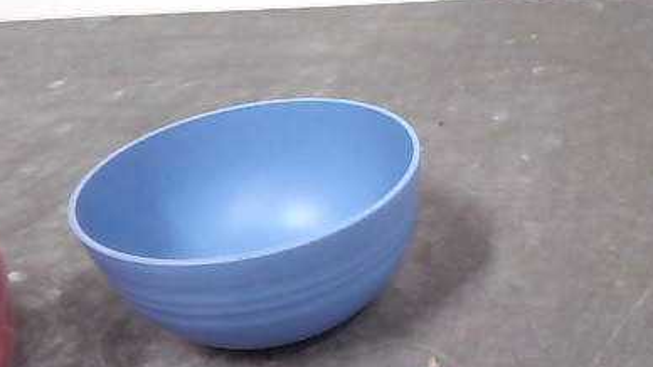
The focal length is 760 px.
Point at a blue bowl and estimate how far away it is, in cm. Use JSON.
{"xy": [248, 226], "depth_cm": 38.7}
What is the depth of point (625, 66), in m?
0.56
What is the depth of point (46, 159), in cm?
53.5
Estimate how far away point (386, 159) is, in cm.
35.4
